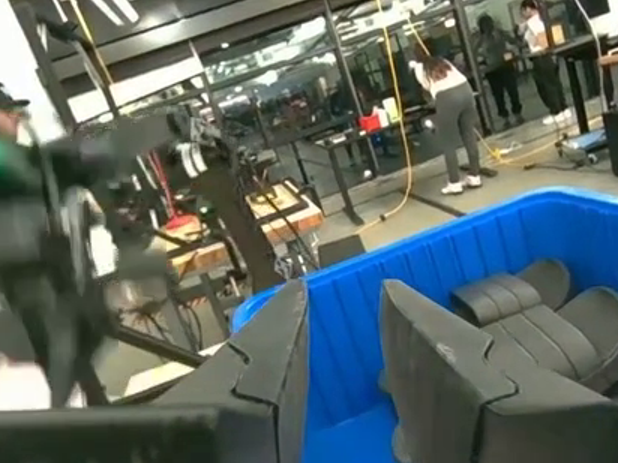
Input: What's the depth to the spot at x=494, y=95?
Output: Approximately 193.1 in
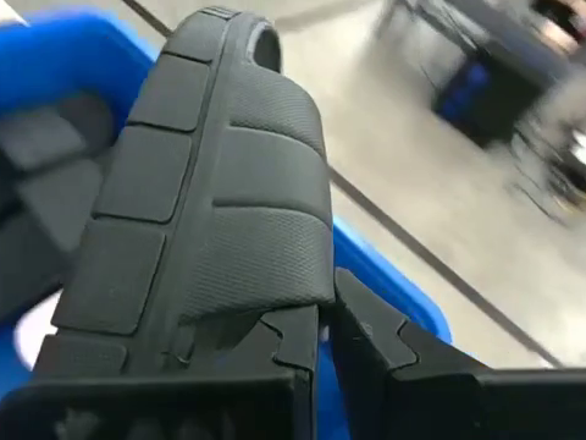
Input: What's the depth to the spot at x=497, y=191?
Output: Approximately 90.4 in
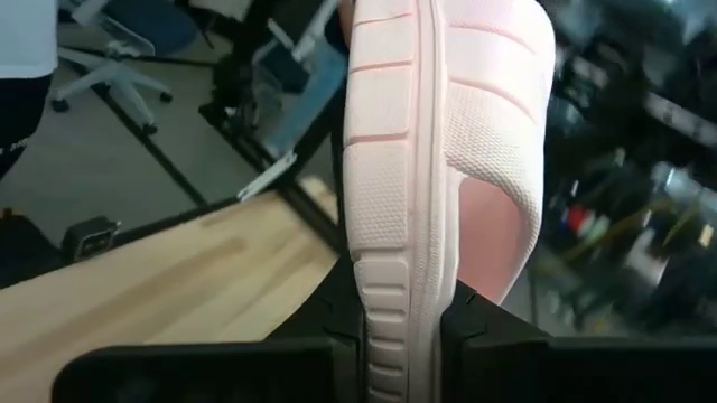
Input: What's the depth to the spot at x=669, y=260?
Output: Approximately 142.5 in
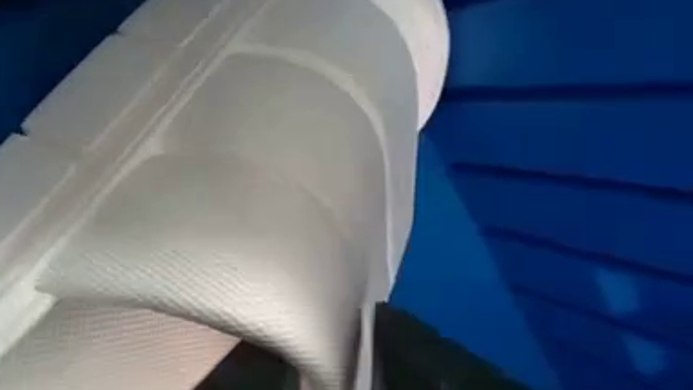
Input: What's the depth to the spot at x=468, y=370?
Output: Approximately 3.1 in
